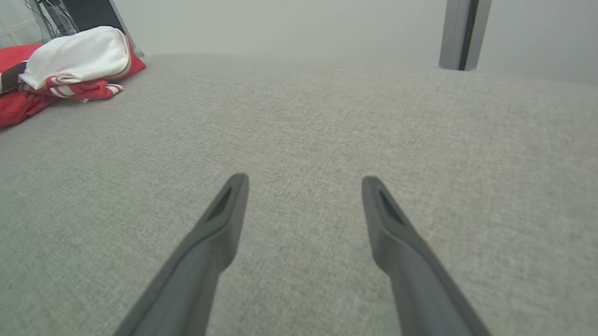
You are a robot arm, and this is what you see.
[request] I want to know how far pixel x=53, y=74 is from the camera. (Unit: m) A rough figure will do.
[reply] 0.33 m
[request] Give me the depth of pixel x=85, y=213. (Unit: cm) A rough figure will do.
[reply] 18 cm
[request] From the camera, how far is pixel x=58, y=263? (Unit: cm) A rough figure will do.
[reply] 15 cm
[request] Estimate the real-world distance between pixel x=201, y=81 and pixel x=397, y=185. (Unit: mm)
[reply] 267 mm
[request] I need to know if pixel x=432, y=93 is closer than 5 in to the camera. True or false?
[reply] False
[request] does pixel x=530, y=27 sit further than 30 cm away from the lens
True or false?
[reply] True
